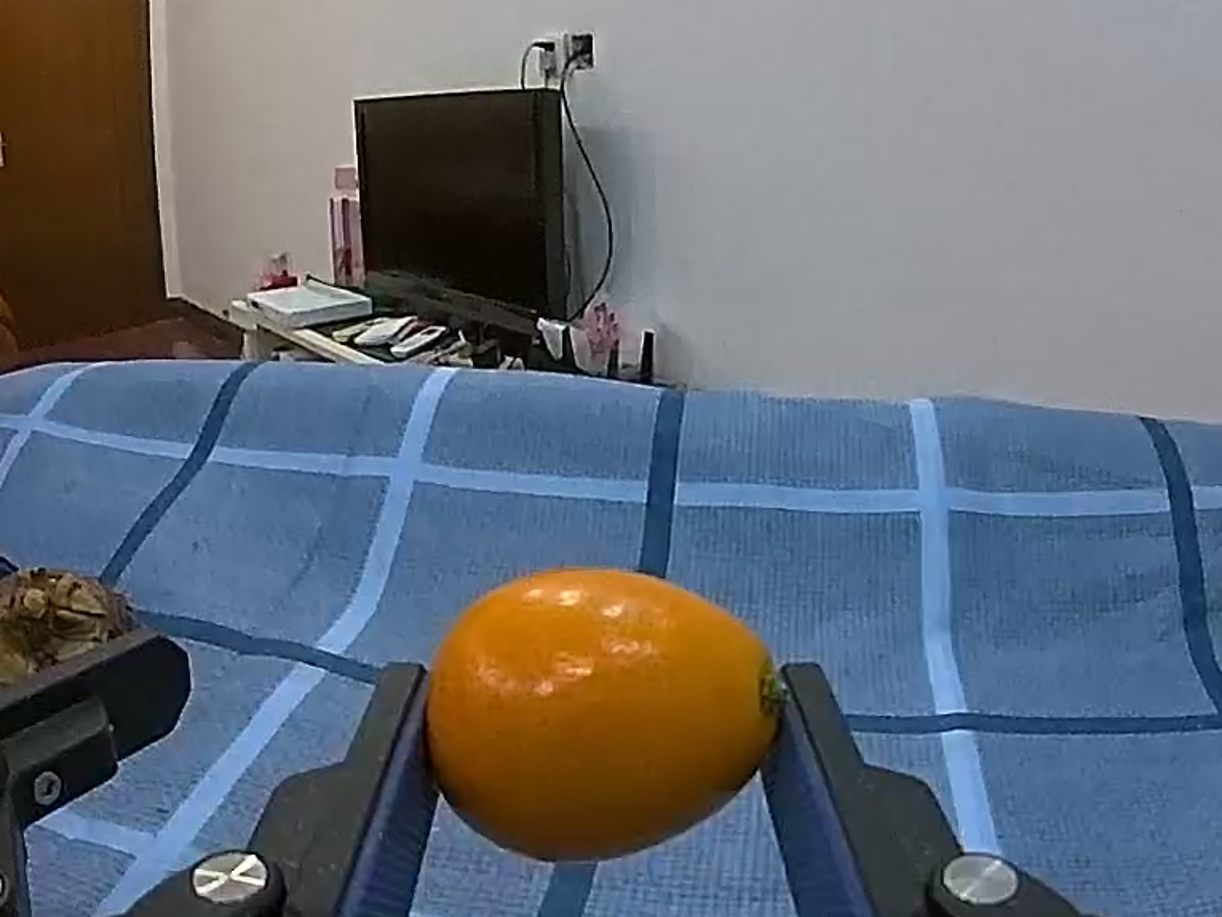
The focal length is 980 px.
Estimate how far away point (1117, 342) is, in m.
1.166
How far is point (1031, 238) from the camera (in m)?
1.232
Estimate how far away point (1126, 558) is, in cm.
33.3
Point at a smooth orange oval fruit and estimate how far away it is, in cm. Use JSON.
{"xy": [596, 710], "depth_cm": 9.9}
